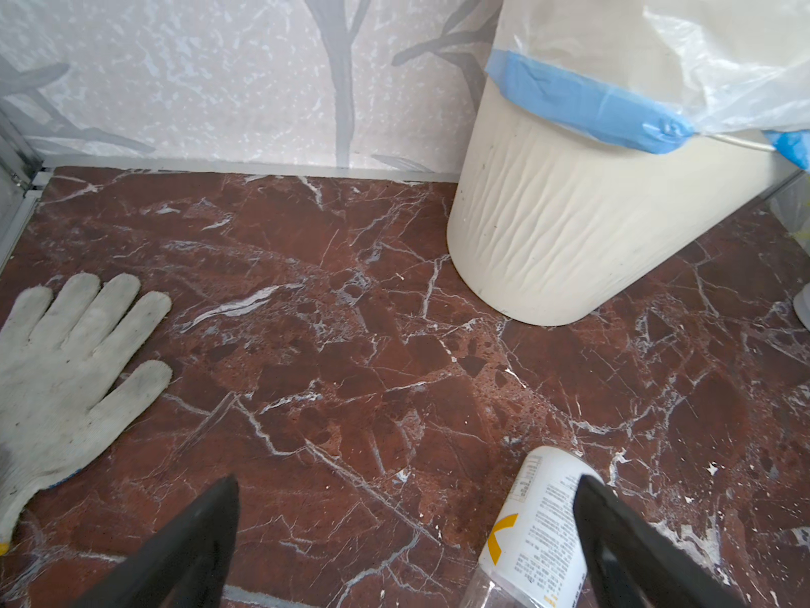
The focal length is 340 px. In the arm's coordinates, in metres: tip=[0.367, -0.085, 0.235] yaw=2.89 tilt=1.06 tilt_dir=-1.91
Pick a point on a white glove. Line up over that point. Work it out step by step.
White glove: pixel (31, 421)
Where the gripper would land: (358, 531)
Offset right in the picture ≈ -0.263 m
Offset up in the picture ≈ 0.070 m
Picture right, in the arm's axes = (cos(yaw), sin(yaw)) = (cos(2.89), sin(2.89)) = (-0.969, 0.249)
Picture up, in the arm's axes = (-sin(yaw), cos(yaw)) = (-0.249, -0.969)
Move = offset right * picture right + offset up * picture up = -0.263 * (-0.969, 0.249) + 0.070 * (-0.249, -0.969) = (0.237, -0.133) m
Goal = tip + move = (0.367, -0.085) + (0.237, -0.133) = (0.604, -0.218) m
Distance to move = sqrt(0.237^2 + (-0.133)^2) = 0.272 m
Lined up already (within 0.02 m)? 0.272 >= 0.02, so no
